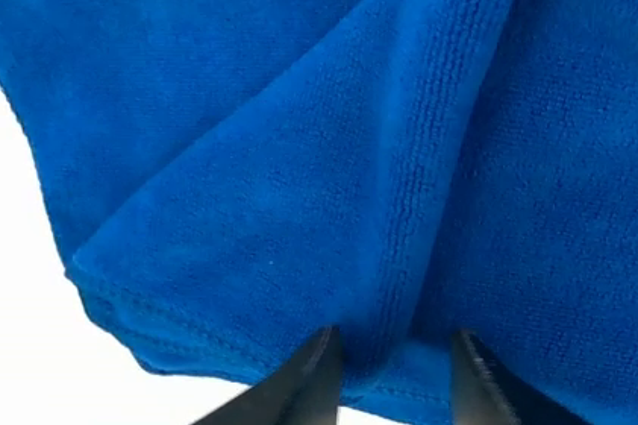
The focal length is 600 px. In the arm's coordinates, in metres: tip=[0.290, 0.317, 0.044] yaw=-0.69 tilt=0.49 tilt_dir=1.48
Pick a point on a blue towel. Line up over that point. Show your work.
Blue towel: at (561, 128)
Spot straight below the gripper: (394, 342)
Offset right in the image ≈ 0.034 m
Offset up in the image ≈ 0.053 m
Image right, in the arm's axes = (cos(yaw), sin(yaw)) = (cos(-0.69), sin(-0.69)) = (0.771, -0.637)
Image up, in the arm's axes = (-sin(yaw), cos(yaw)) = (0.637, 0.771)
Move = offset right × image right + offset up × image up = 0.034 × (0.771, -0.637) + 0.053 × (0.637, 0.771) = (0.060, 0.019) m
Target = tip + move = (0.290, 0.317) + (0.060, 0.019) = (0.350, 0.336) m
Length of the move = √(0.060² + 0.019²) = 0.063 m
Lined up to begin with (within 0.02 m)? 0.063 ≥ 0.02, so no
